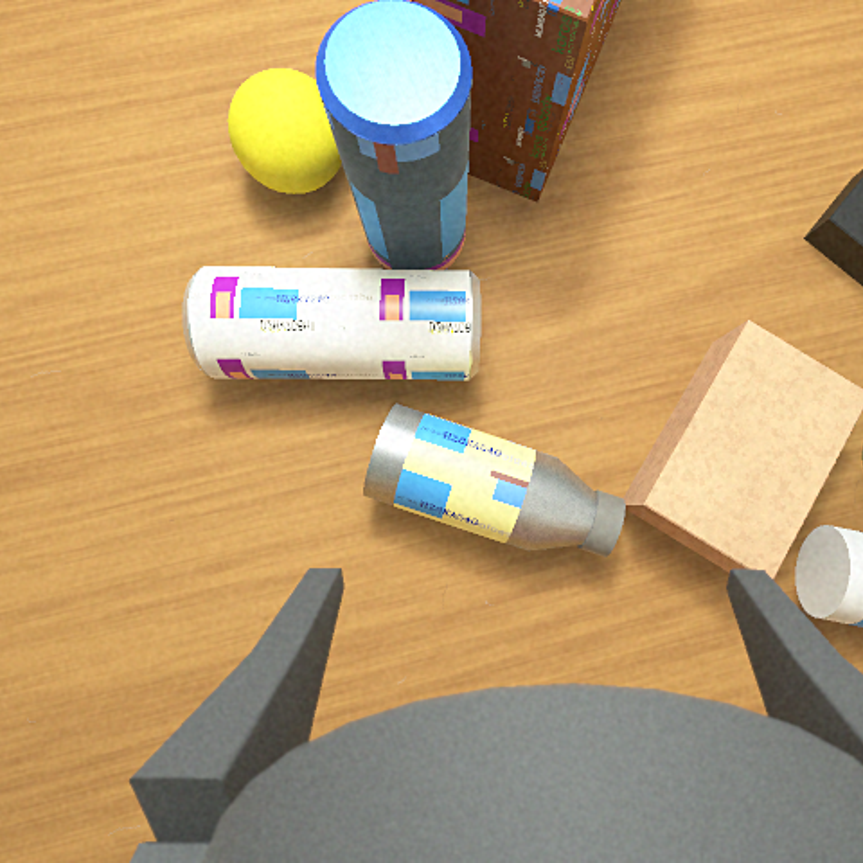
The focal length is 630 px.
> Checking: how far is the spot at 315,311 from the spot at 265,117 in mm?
94
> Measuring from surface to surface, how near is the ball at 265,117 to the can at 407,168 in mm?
19
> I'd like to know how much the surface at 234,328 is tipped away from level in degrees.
21
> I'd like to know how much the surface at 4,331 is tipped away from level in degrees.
0
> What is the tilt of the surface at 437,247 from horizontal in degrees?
90
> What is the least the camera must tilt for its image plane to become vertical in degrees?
83
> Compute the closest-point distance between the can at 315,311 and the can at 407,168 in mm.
6
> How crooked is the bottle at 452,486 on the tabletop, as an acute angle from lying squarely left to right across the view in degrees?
19
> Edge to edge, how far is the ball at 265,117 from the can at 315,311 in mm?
43
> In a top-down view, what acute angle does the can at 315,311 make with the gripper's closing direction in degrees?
0
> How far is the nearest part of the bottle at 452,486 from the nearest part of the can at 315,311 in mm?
12
